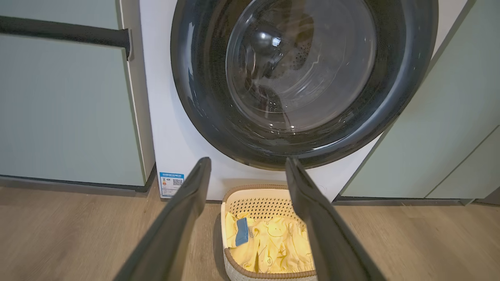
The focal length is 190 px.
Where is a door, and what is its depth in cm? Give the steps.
Location: (203, 96)
Endpoints: (175, 85), (420, 85)
Span in the image = 420 - 175 = 245 px
Physical span: about 48.8 cm
Depth = focal length * physical span / span in the image = 190 * 48.8 / 245 = 37.8 cm
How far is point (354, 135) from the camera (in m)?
0.451
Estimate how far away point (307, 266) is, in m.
0.473
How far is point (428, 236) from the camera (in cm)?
71.8
